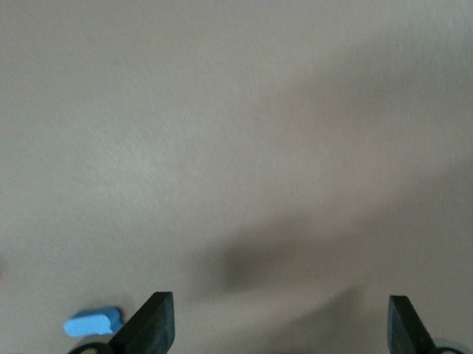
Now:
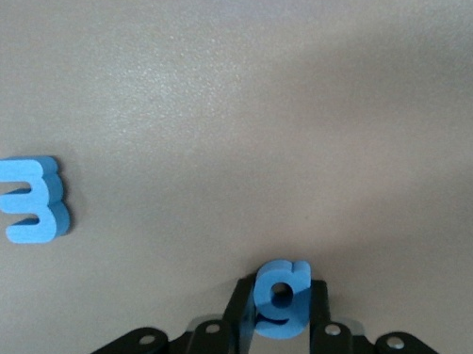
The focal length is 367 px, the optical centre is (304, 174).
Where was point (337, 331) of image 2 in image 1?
on the gripper
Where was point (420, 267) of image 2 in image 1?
out of view
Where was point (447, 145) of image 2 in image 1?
[430, 266]
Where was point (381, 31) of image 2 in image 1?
[366, 192]
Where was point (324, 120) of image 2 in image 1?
[332, 260]
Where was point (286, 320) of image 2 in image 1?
out of view
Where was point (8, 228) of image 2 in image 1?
out of view
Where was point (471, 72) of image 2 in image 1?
[439, 212]
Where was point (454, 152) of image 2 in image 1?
[437, 270]
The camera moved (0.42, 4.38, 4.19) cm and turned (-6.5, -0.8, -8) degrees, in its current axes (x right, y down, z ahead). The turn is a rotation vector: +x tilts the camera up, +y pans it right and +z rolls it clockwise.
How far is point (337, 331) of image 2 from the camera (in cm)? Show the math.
In image 1: it moves with the camera, so can't triangulate
Estimated depth ≈ 11.7 cm
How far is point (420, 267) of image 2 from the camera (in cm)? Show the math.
In image 1: out of view, so can't triangulate
Estimated depth ≈ 15.2 cm
